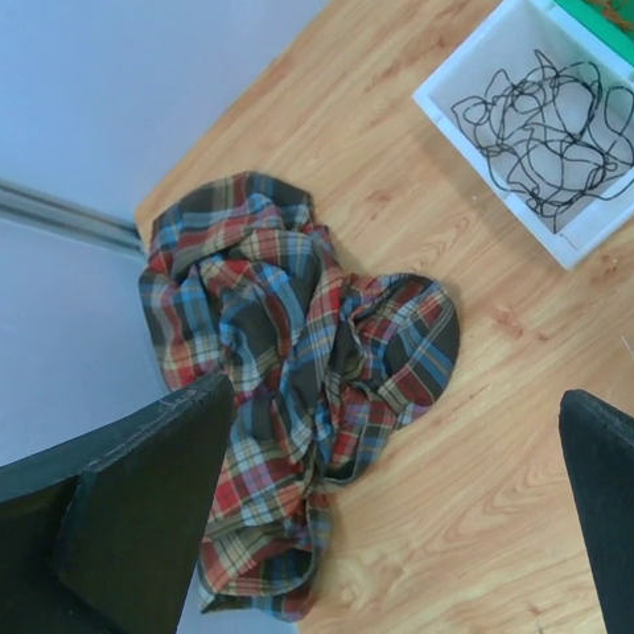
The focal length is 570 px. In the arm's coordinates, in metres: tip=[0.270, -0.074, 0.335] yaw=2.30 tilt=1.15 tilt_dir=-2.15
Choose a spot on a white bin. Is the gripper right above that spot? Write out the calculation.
White bin: pixel (567, 238)
Spot straight below the gripper: (610, 428)
Error right in the image ~ -0.015 m
Error up in the image ~ 0.135 m
Image right, in the arm's axes = (cos(yaw), sin(yaw)) = (cos(2.30), sin(2.30)) = (-0.666, 0.746)
Image up, in the arm's axes = (-sin(yaw), cos(yaw)) = (-0.746, -0.666)
Move = error right * image right + error up * image up = -0.015 * (-0.666, 0.746) + 0.135 * (-0.746, -0.666) = (-0.091, -0.101) m
Goal = tip + move = (0.270, -0.074) + (-0.091, -0.101) = (0.179, -0.175) m
Distance to move = sqrt((-0.091)**2 + (-0.101)**2) = 0.136 m
Lined up (within 0.02 m)? 0.136 >= 0.02, so no
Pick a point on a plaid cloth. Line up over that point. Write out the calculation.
Plaid cloth: pixel (330, 342)
Spot straight below the gripper: (610, 428)
Error right in the image ~ -0.206 m
Error up in the image ~ 0.067 m
Image right, in the arm's axes = (cos(yaw), sin(yaw)) = (cos(2.30), sin(2.30)) = (-0.666, 0.746)
Image up, in the arm's axes = (-sin(yaw), cos(yaw)) = (-0.746, -0.666)
Move = error right * image right + error up * image up = -0.206 * (-0.666, 0.746) + 0.067 * (-0.746, -0.666) = (0.087, -0.198) m
Goal = tip + move = (0.270, -0.074) + (0.087, -0.198) = (0.357, -0.272) m
Distance to move = sqrt(0.087**2 + (-0.198)**2) = 0.216 m
Lined up before moving (within 0.02 m)? 0.216 >= 0.02, so no
